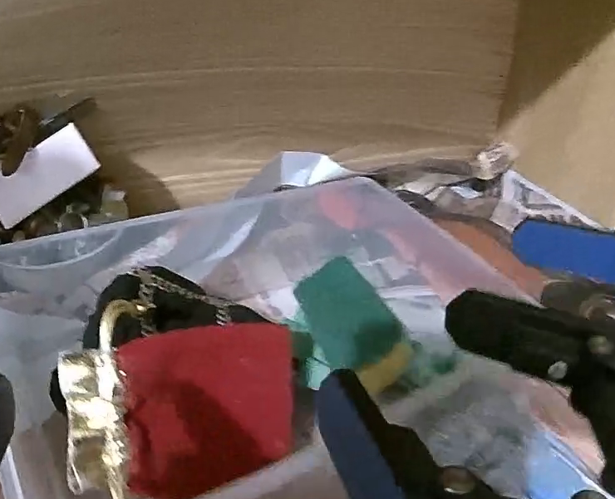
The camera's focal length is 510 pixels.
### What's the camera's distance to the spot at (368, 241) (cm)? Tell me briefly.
35.5 centimetres from the camera.

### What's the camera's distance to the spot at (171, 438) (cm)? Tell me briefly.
19.2 centimetres from the camera.

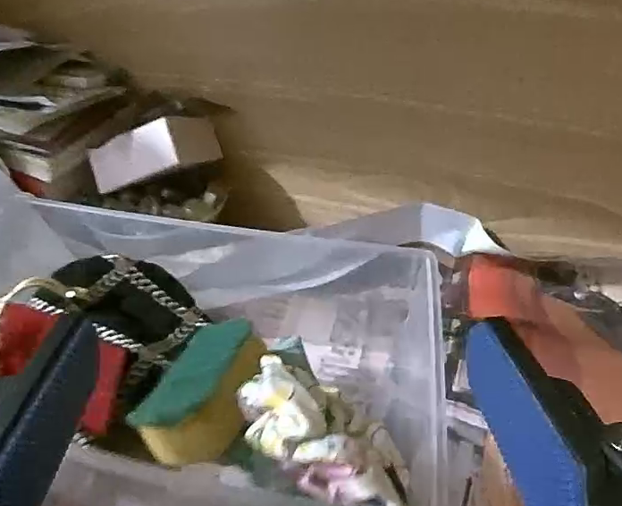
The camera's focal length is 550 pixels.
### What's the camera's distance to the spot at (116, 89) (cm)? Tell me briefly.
39.0 centimetres from the camera.

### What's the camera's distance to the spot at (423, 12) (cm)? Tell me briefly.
32.4 centimetres from the camera.

